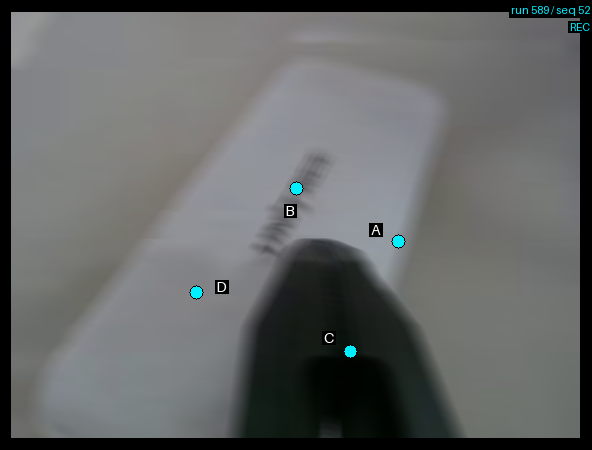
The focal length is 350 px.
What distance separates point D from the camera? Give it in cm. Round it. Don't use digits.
Ten centimetres
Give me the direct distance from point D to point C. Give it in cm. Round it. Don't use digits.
Six centimetres
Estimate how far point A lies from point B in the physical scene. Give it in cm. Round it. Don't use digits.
Four centimetres
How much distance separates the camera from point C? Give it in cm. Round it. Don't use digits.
Six centimetres
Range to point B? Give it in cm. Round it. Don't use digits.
Twelve centimetres
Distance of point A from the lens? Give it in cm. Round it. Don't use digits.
Twelve centimetres
